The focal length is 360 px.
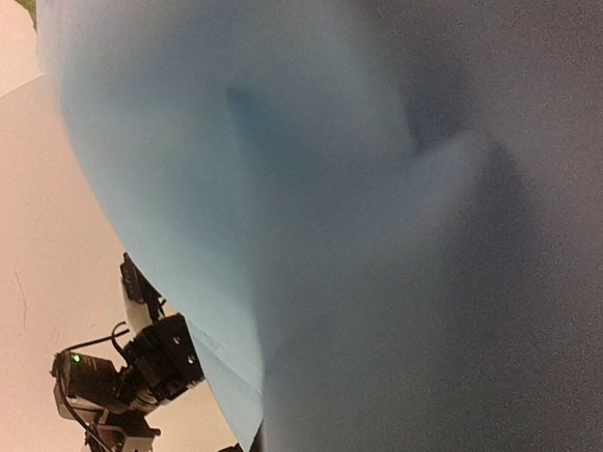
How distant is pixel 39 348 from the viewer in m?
0.51

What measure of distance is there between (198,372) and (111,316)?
15.62 inches

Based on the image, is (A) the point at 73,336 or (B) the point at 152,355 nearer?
(B) the point at 152,355

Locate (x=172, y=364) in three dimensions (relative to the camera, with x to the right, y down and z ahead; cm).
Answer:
(-11.3, 12.2, 28.6)

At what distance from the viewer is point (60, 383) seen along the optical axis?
271 mm

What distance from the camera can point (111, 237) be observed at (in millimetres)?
604

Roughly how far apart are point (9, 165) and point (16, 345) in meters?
0.34

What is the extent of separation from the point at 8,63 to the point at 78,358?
1.728ft

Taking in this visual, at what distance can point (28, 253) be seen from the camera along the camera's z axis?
51.7cm

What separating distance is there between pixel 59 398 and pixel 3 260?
389 mm

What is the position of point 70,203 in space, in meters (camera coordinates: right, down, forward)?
(-0.428, -0.043, 0.567)

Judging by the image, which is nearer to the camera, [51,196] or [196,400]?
[51,196]

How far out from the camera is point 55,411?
50.1 cm

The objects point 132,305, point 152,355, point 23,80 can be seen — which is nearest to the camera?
point 152,355

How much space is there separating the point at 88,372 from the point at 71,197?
0.41m

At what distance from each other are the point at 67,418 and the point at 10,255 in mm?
392

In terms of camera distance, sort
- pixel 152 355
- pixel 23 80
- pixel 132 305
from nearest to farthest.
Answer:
pixel 152 355 → pixel 132 305 → pixel 23 80

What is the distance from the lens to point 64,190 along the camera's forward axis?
0.56m

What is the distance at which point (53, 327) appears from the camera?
1.728 feet

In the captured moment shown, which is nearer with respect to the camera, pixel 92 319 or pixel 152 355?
pixel 152 355

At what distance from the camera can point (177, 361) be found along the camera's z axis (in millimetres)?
288

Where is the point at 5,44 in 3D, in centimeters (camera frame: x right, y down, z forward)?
(-46.6, -29.3, 37.9)

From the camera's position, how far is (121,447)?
0.30 metres
